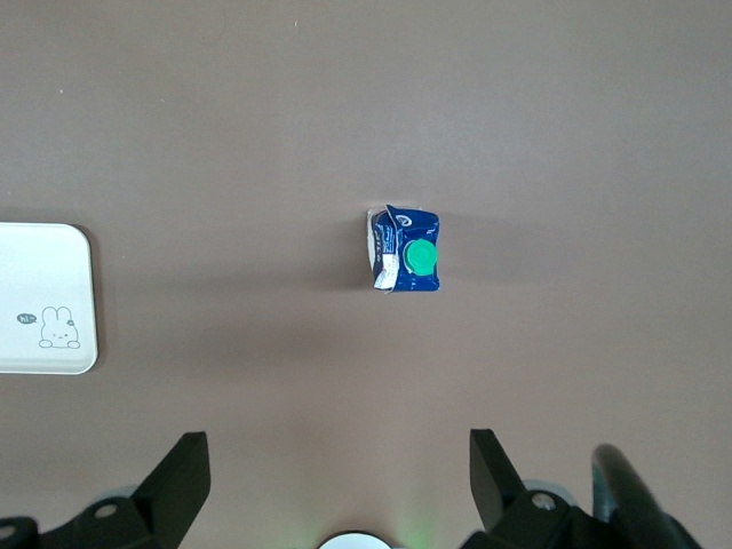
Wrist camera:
> Is pixel [563, 418] more than 0.29 meters from where the picture was taken?
A. No B. Yes
B.
> Find the depth of pixel [644, 259].
A. 0.19 meters B. 0.35 meters C. 0.62 meters D. 0.11 meters
C.
> Please report the distance between the lens and pixel [361, 185].
A. 0.28 meters B. 1.31 meters C. 2.82 meters D. 0.60 meters
D.
> Can you tell how far the tray near [46, 299] is from the camera?
A. 0.40 meters B. 0.62 meters
B.
> Are the camera and pixel [143, 113] separated by more than 0.3 meters?
A. No B. Yes
B.
